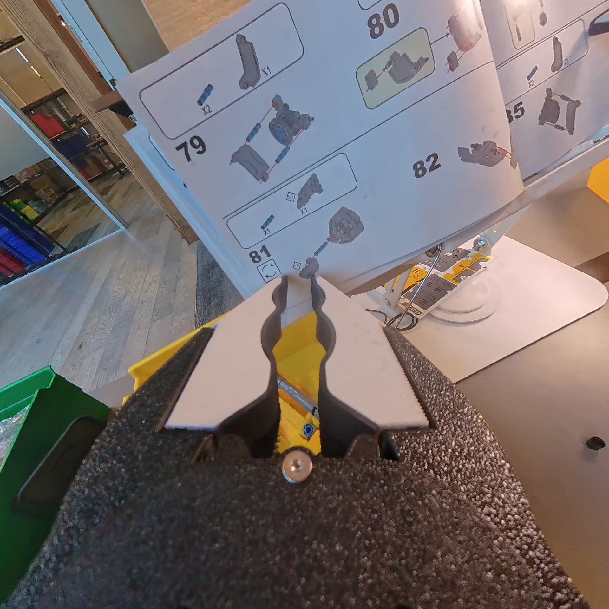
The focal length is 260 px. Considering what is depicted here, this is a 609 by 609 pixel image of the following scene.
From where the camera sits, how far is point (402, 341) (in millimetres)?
90

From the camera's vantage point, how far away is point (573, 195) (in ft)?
1.152

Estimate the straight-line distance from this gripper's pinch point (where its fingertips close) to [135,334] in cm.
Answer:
189.1

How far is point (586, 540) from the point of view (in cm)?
16.5

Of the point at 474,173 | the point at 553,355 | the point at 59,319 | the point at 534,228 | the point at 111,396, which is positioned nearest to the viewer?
the point at 474,173

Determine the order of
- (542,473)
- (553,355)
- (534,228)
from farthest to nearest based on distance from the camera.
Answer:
1. (534,228)
2. (553,355)
3. (542,473)

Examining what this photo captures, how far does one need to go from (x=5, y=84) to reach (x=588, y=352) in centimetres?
619.7

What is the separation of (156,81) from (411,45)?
0.362 feet

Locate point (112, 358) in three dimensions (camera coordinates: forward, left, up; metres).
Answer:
(1.583, 1.190, -0.333)

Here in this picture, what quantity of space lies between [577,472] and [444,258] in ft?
0.790

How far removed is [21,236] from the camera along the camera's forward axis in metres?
3.300

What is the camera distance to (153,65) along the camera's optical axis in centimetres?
10.5

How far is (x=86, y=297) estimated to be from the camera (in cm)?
230.3

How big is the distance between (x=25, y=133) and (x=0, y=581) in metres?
3.949

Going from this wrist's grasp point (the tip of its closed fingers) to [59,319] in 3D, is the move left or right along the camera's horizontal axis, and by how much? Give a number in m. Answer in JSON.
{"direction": "left", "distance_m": 2.104}

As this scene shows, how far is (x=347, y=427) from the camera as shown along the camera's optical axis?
0.071m

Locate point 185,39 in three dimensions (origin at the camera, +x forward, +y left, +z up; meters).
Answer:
(0.117, 0.054, 0.121)

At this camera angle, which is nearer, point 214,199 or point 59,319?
point 214,199

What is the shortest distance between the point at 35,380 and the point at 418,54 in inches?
19.01

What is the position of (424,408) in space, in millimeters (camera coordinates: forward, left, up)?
(68, -32, -28)

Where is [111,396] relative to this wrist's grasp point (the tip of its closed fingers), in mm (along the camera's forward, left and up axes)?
(241, 297, -156)

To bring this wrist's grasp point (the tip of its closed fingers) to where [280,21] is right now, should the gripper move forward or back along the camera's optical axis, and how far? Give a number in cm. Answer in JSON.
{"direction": "back", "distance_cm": 4.7}

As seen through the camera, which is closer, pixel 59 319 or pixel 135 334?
pixel 135 334

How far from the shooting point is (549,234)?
0.325 meters

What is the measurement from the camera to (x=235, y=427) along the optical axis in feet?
0.211

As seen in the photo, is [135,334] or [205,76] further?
[135,334]

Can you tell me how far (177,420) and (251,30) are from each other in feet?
0.490
